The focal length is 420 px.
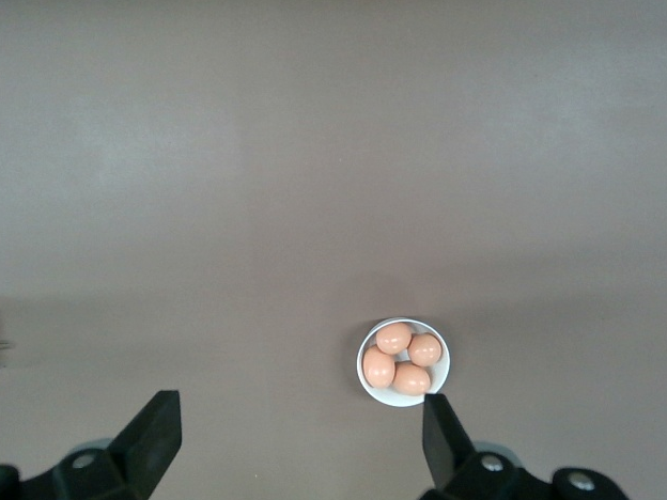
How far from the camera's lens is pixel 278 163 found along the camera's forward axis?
1.751ft

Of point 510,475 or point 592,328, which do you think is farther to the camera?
point 592,328

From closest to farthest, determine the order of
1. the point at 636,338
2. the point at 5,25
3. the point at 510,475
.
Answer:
the point at 510,475 < the point at 5,25 < the point at 636,338

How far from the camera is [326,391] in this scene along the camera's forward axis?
58.0cm

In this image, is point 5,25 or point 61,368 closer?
point 5,25

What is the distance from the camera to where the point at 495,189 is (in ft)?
1.768

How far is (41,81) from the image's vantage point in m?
0.517

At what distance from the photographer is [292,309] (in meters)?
0.563

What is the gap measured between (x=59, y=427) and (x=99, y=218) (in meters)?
0.314

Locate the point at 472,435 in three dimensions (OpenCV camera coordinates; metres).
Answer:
(0.200, 0.266, 0.590)

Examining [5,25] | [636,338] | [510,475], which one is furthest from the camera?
[636,338]

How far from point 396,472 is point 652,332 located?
412 mm

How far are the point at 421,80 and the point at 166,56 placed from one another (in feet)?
1.053

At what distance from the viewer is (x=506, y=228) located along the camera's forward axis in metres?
0.547

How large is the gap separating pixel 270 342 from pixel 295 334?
0.036m

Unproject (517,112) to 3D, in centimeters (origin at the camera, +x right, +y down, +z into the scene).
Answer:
(23.5, -17.5, 52.4)

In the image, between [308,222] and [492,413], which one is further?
[492,413]

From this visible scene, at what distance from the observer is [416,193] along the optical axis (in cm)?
54.0

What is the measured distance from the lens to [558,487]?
0.095m

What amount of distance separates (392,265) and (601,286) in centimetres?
28.7

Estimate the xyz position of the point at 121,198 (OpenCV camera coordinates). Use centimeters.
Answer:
(-27.9, -6.8, 54.0)

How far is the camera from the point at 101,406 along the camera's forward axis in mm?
584

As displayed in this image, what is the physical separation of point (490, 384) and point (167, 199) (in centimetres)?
50.9
